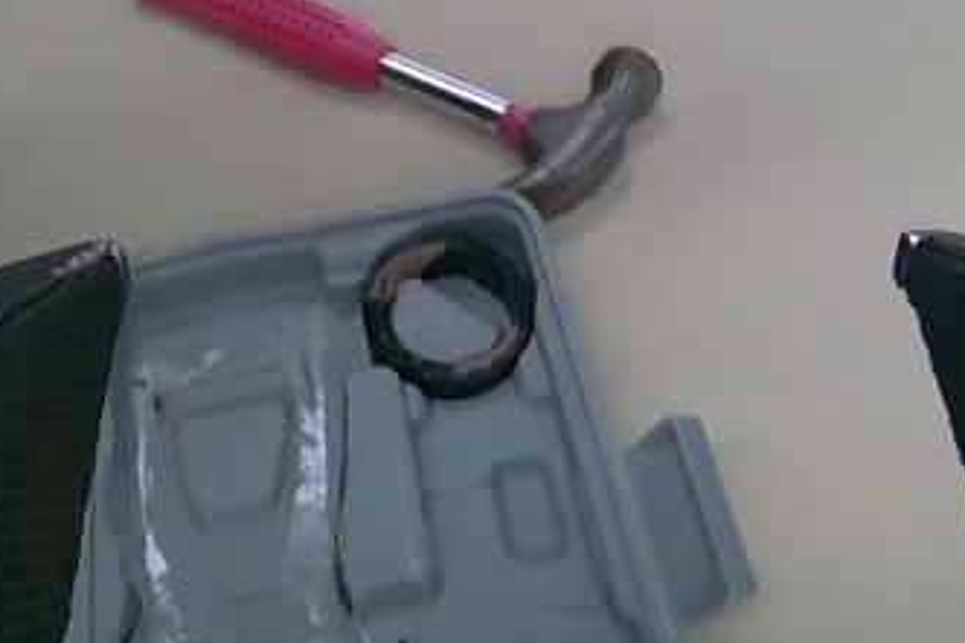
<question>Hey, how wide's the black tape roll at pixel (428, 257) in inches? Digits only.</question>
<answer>1.7</answer>
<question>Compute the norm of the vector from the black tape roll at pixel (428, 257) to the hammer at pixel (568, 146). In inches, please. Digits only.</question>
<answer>2.1</answer>
